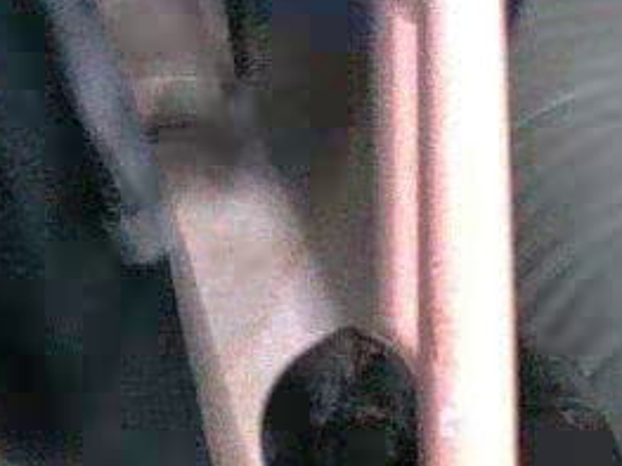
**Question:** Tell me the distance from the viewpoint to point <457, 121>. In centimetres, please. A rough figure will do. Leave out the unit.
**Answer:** 7

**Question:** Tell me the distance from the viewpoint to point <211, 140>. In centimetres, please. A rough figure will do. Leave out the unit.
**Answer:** 104

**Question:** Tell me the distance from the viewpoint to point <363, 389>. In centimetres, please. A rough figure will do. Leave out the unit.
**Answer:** 8

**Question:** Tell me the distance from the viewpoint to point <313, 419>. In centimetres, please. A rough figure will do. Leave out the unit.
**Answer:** 7

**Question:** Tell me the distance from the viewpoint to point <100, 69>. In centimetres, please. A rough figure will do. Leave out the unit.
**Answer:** 35

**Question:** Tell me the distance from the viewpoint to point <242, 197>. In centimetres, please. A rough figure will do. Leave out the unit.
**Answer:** 98

